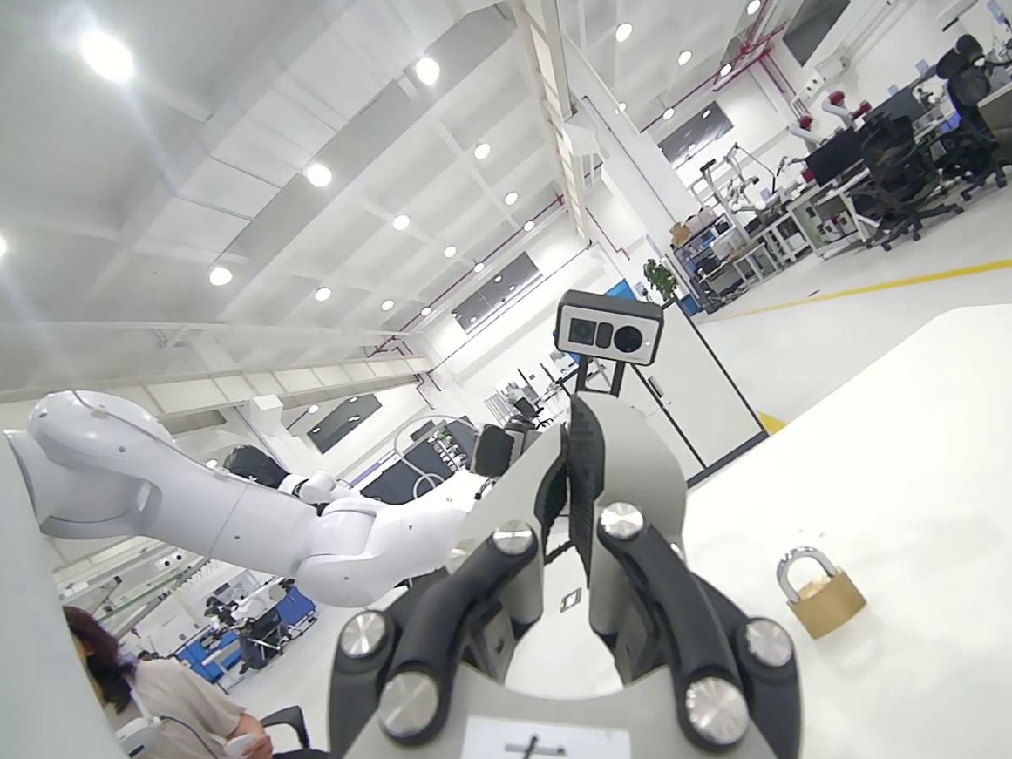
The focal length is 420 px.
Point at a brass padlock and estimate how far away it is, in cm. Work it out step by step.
Pixel: (822, 597)
Endpoints: (789, 606), (842, 568)
Apparent size = √((842 - 789)² + (606 - 568)²) = 65 px
Actual size ≈ 4.4 cm
Distance = focal length · actual size / apparent size = 420 · 4.4 / 65 = 28.4 cm
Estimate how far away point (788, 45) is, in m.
5.562
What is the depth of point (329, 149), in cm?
329.1
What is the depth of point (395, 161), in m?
3.987
